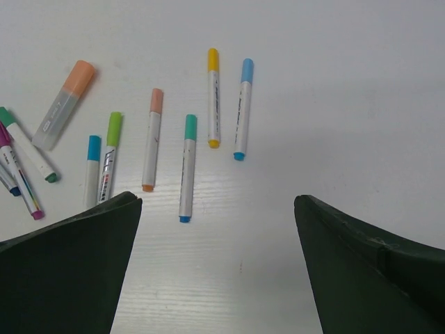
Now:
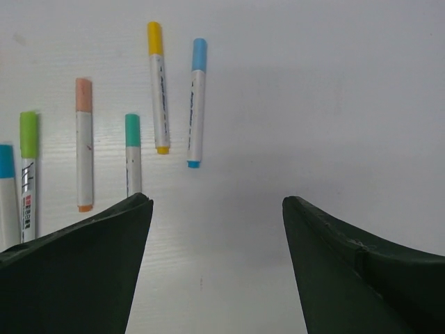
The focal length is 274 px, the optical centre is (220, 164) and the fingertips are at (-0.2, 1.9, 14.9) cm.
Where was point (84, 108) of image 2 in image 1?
[156, 110]
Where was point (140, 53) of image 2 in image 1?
[201, 72]
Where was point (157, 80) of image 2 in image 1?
[213, 89]
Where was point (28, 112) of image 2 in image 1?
[116, 112]
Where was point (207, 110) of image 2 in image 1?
[252, 113]
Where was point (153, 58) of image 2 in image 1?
[210, 73]
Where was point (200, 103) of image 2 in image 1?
[246, 107]
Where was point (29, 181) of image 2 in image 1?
[109, 163]
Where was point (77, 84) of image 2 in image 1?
[153, 92]
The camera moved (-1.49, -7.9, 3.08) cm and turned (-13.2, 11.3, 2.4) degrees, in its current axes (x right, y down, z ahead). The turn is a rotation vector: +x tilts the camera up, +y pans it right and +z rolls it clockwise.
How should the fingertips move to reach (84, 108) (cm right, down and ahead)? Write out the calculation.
Match in image 1: (156, 110)
Lens distortion: small
Without the rotation = (156, 110) rotated by (13.2, -11.3, -2.4) degrees = (83, 37)
Parallax in y = 37 - 108 = -71 px
Pixels from centre = 37 - 164 = -127 px
Depth = (focal length * move down - pixels from centre * move ahead) / parallax = (274 * (-7.9) - (-127) * 3.08) / (-71) = (-2164.6 - (-391.16)) / (-71) = -1773.44 / (-71) = 25.0 cm
Right of the camera = (x - centre x) * depth / focal length = (84 - 220) * 25.0 / 274 = -12.4 cm
Down from the camera = (y - centre y) * depth / focal length = (108 - 164) * 25.0 / 274 = -5.1 cm
From the fingertips = (right, down, depth) - fingertips = (-12.4, -5.1, 25.0) - (-0.2, 1.9, 14.9) = (-12.2, -7.0, 10.1) cm
Would the fingertips close on that exact spot? no
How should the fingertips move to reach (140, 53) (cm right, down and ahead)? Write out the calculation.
Match in image 1: (201, 72)
Lens distortion: small
Without the rotation = (201, 72) rotated by (13.2, -11.3, -2.4) degrees = (133, -9)
Parallax in y = -9 - 53 = -62 px
Pixels from centre = -9 - 164 = -173 px
Depth = (focal length * move down - pixels from centre * move ahead) / parallax = (274 * (-7.9) - (-173) * 3.08) / (-62) = (-2164.6 - (-532.84)) / (-62) = -1631.76 / (-62) = 26.3 cm
Right of the camera = (x - centre x) * depth / focal length = (140 - 220) * 26.3 / 274 = -7.7 cm
Down from the camera = (y - centre y) * depth / focal length = (53 - 164) * 26.3 / 274 = -10.7 cm
From the fingertips = (right, down, depth) - fingertips = (-7.7, -10.7, 26.3) - (-0.2, 1.9, 14.9) = (-7.5, -12.6, 11.4) cm
Would the fingertips close on that exact spot? no
